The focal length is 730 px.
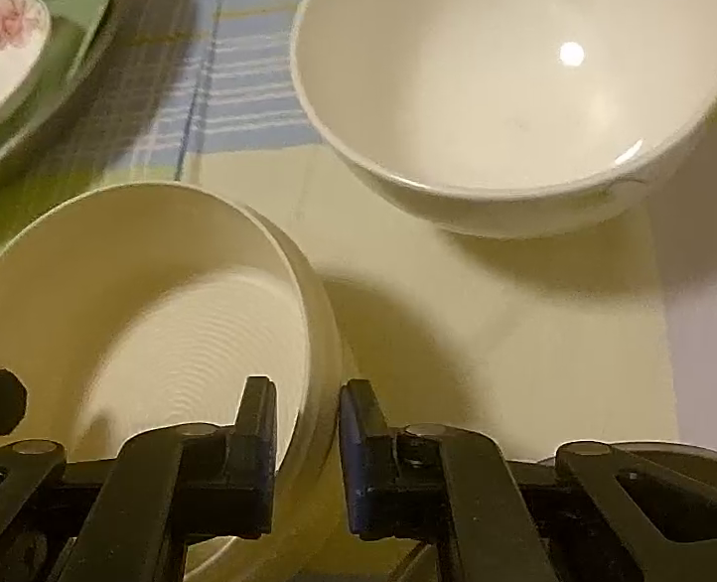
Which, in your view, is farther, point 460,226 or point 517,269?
point 517,269

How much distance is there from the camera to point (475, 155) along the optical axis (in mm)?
231

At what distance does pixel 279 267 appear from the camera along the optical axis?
0.18m

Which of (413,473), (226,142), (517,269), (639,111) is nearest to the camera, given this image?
(413,473)

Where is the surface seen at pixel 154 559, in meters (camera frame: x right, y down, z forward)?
(-0.019, 0.026, 0.067)

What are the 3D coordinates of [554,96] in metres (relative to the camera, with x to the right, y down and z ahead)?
(0.063, -0.061, 0.225)

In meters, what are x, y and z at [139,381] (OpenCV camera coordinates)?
(-0.060, 0.026, 0.197)

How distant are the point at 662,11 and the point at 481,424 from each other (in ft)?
0.43

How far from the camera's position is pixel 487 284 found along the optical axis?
0.23m

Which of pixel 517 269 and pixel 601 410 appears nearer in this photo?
pixel 601 410

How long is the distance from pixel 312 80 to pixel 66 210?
0.08 metres

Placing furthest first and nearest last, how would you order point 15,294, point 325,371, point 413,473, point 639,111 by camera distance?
point 639,111 > point 15,294 > point 325,371 > point 413,473

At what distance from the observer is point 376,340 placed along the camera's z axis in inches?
9.05

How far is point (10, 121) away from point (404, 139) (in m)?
0.20

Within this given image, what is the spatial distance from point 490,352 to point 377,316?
0.04m

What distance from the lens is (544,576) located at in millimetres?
66

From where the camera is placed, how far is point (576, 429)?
0.20m

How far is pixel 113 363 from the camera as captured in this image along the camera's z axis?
20.2 cm

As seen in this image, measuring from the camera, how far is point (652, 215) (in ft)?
0.73

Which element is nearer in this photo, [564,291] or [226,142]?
[564,291]

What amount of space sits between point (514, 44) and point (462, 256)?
0.07 metres

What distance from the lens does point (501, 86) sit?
0.761 feet

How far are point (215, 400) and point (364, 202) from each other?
0.319ft
